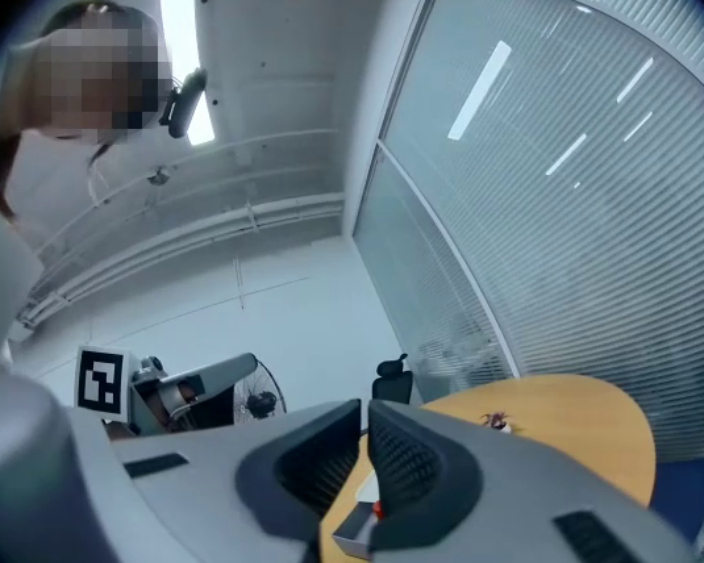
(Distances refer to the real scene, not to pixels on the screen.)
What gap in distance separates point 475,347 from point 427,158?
3.471 ft

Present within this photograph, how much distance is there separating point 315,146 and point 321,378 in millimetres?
2746

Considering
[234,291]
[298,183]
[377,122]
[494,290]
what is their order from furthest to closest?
1. [298,183]
2. [234,291]
3. [377,122]
4. [494,290]

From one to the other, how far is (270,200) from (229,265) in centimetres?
101.4

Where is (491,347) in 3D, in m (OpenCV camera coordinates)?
(0.684, 0.319, 0.799)

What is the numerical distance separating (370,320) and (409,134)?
5.270 feet

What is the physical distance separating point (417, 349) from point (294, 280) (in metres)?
1.472

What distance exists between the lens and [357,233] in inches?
83.47

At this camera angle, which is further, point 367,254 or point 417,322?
point 367,254

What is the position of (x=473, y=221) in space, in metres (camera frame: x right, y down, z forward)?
(0.536, -0.279, 0.782)

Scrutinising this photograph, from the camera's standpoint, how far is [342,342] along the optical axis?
1870 millimetres

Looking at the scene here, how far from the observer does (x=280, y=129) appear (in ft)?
6.554

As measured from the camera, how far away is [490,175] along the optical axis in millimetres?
639

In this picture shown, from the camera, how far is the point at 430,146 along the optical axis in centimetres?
88.4

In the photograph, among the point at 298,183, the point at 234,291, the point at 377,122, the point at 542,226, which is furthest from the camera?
the point at 298,183

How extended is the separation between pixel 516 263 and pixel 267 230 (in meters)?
2.629

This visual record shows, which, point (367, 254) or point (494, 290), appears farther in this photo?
point (367, 254)

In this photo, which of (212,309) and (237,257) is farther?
(237,257)

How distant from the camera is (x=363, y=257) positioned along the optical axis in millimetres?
2088

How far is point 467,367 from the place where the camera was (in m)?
0.981

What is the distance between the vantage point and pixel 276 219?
206.5 cm

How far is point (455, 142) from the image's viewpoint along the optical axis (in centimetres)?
73.8

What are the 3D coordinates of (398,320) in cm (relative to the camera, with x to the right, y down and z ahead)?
(40.7, 34.3, 169.2)
